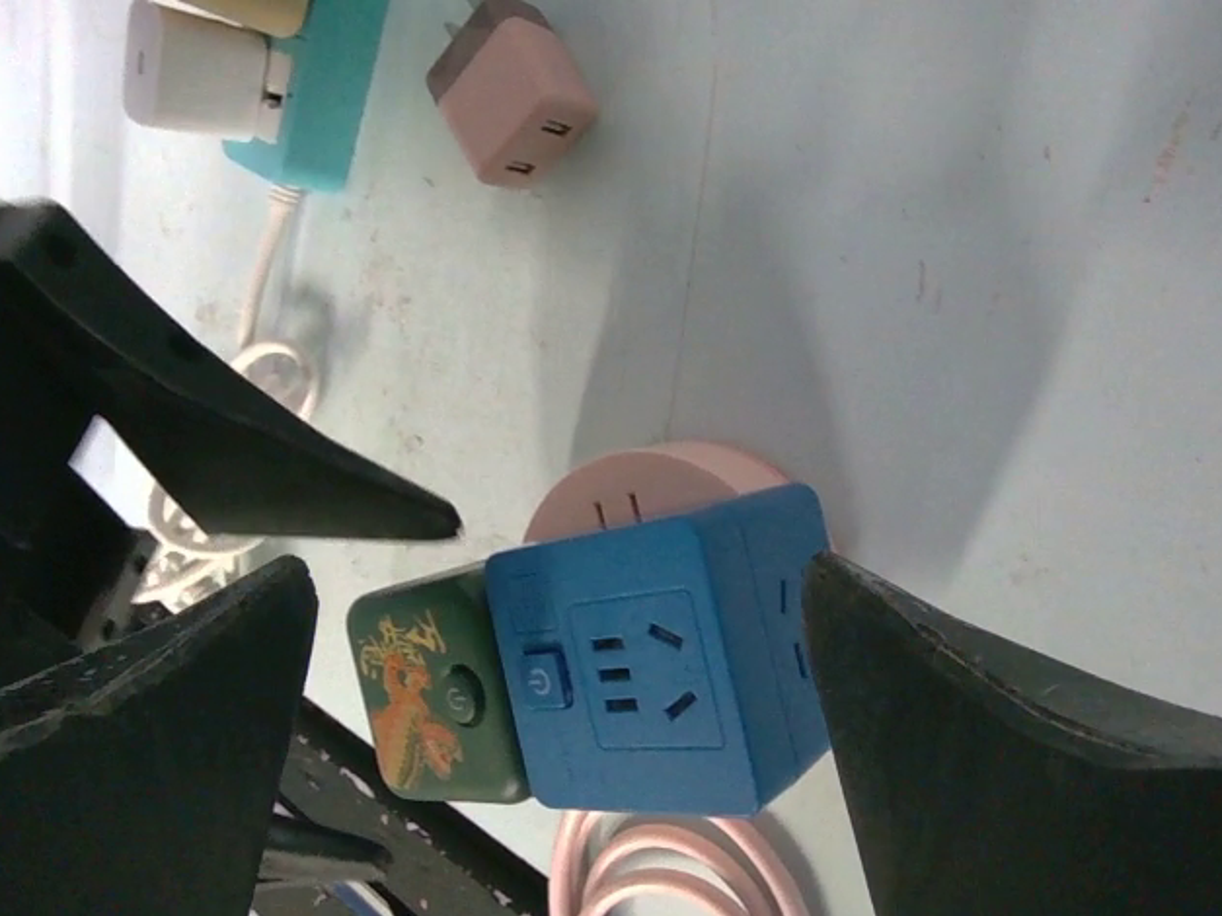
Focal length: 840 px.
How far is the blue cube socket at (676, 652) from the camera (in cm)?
16.2
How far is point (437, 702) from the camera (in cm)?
20.9
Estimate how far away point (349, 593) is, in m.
0.376
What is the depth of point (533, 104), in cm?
25.1
